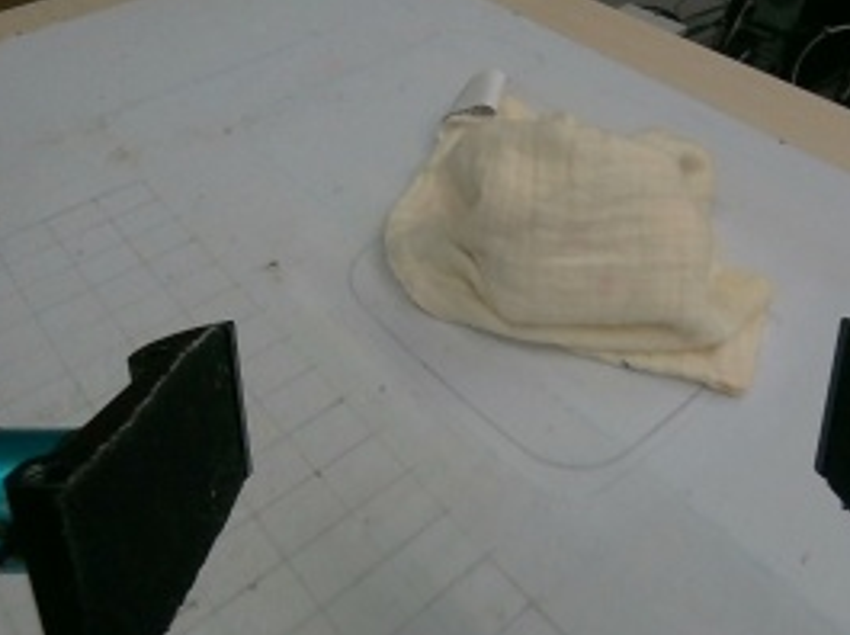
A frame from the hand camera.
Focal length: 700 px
Prompt: Looking at the picture, what's the actual width of the cloth at (550, 232)?
Response: 3.0 inches.

Prompt: Longest visible extent of the cloth at (550, 232)?
Response: 6.2 inches.

